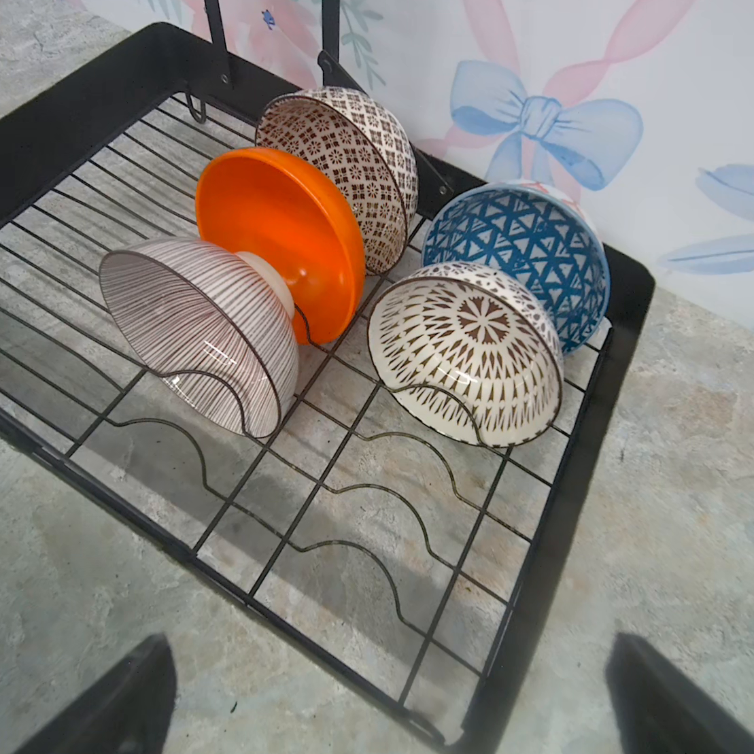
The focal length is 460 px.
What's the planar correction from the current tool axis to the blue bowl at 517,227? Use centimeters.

Right: 8.6 cm, then up: 4.7 cm.

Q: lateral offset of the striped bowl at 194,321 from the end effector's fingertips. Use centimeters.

Left: 11.8 cm.

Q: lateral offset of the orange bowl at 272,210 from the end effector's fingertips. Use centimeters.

Left: 7.0 cm.

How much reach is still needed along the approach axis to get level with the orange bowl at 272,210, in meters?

0.235 m.

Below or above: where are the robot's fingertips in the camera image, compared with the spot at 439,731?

Above.

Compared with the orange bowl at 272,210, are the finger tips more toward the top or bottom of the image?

Bottom.

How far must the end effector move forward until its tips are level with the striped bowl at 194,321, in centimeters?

21.0 cm.

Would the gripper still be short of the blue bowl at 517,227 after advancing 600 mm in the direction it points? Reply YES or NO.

NO.

